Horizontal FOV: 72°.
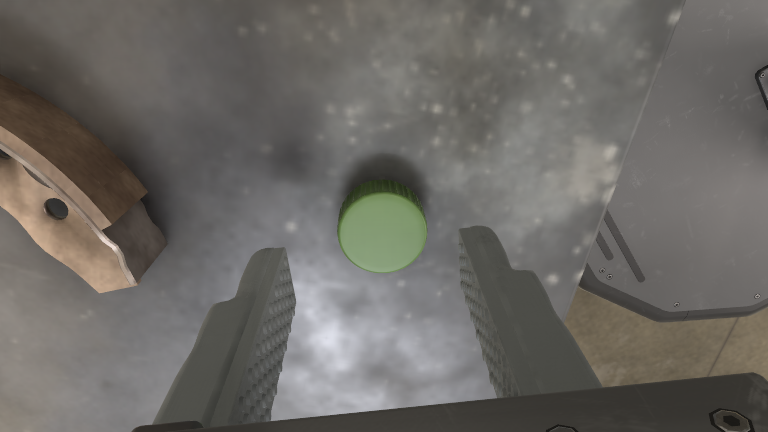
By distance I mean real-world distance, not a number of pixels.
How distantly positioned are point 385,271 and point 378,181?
3.2 cm

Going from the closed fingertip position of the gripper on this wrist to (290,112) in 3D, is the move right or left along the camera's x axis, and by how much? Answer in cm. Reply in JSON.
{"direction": "left", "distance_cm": 2.9}

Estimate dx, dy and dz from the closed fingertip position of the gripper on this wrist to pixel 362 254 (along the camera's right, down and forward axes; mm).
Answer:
(-5, -2, 24)

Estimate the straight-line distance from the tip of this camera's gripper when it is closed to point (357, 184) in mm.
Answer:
40

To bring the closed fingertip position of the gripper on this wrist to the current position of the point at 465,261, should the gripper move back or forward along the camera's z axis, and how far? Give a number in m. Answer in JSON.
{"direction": "back", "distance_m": 0.019}

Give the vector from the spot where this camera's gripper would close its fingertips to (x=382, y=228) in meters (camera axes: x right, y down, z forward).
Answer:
(0.002, -0.011, 0.020)

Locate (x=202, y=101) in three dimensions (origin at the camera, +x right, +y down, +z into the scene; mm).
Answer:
(-61, -38, 179)

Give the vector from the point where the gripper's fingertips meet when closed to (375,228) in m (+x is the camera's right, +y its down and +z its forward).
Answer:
(0.000, -0.011, 0.020)

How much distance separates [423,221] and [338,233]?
0.097 ft

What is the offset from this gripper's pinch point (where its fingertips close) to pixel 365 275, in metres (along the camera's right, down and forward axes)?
(-0.004, 0.008, 0.043)

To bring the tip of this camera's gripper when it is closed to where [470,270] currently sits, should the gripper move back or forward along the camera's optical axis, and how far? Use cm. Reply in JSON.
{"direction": "back", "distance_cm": 2.2}

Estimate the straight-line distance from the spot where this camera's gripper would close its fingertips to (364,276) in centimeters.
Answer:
4.4

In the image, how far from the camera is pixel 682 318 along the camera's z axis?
774 mm

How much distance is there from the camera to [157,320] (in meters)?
0.211

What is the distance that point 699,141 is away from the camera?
2.193ft

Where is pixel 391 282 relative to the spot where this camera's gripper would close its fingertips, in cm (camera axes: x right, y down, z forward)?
(0.6, 1.1, 4.4)

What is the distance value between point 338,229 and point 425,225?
30 mm

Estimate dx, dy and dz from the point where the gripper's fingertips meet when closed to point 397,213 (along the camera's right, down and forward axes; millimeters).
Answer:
(7, -16, 18)

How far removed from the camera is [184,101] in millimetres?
179

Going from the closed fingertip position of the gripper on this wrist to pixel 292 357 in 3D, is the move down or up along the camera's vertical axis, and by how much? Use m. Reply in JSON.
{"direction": "down", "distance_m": 0.043}
